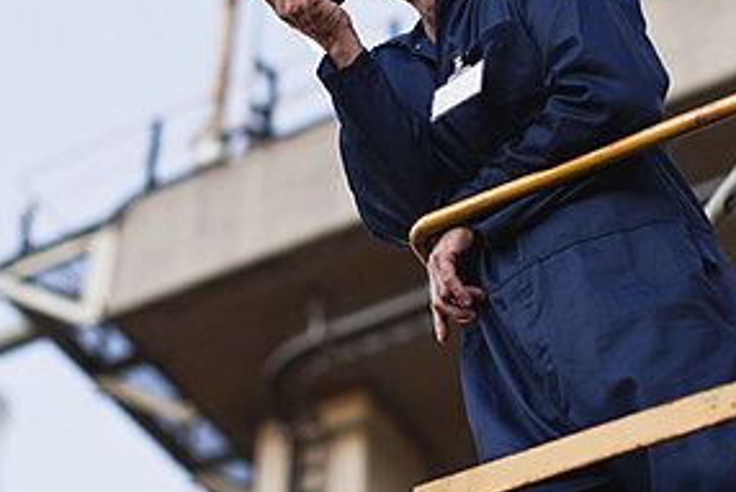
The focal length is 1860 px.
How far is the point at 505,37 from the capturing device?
4.30 m

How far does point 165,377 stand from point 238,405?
0.75 metres

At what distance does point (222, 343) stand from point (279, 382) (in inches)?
32.6

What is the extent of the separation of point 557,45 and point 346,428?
13.1 meters

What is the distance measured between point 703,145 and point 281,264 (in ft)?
13.2

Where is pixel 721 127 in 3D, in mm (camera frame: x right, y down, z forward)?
(2644, -887, 13968)

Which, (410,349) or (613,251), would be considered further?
(410,349)

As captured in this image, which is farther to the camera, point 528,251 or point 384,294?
point 384,294

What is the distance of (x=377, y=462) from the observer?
1702 cm

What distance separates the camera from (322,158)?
16.4 metres

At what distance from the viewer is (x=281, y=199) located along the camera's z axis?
1646cm

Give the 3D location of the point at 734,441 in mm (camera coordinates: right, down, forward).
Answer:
(740, 394, 3793)

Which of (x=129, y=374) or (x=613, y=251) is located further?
(x=129, y=374)

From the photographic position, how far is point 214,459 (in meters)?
18.6

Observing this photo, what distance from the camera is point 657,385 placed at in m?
3.84

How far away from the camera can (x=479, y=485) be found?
12.8 ft

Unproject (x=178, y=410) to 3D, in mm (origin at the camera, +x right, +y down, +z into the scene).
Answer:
(-1850, 1610, 18139)

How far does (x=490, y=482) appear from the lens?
3875 mm

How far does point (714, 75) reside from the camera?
1390cm

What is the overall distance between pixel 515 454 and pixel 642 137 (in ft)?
2.41

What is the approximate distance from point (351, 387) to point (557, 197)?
13.0 m
